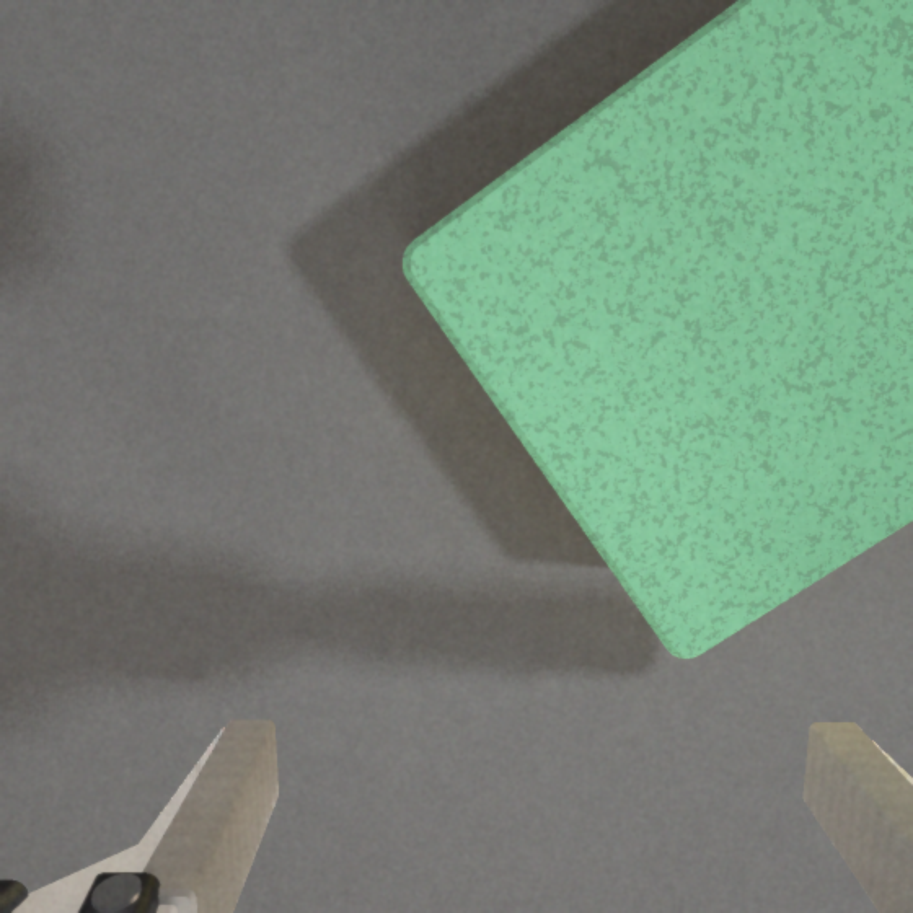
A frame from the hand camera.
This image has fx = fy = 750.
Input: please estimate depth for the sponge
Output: 0.094 metres
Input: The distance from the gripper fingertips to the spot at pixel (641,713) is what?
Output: 0.043 metres
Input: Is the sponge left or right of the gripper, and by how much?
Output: Right: 0.020 metres
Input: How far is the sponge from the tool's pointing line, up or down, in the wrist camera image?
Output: Up: 0.065 metres
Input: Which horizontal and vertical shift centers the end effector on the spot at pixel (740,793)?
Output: Right: 0.044 metres, then down: 0.030 metres
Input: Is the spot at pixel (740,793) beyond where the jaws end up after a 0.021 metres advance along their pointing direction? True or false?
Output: True
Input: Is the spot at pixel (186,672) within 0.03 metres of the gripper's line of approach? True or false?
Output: False
